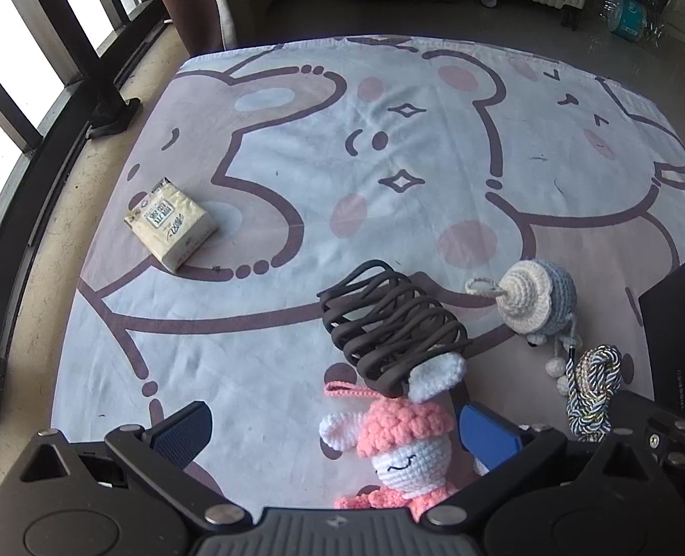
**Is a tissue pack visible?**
yes

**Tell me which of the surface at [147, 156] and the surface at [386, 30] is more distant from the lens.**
the surface at [386, 30]

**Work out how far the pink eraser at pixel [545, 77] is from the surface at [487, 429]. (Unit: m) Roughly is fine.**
not in frame

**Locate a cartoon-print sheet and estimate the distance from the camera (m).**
[387, 151], 0.32 meters

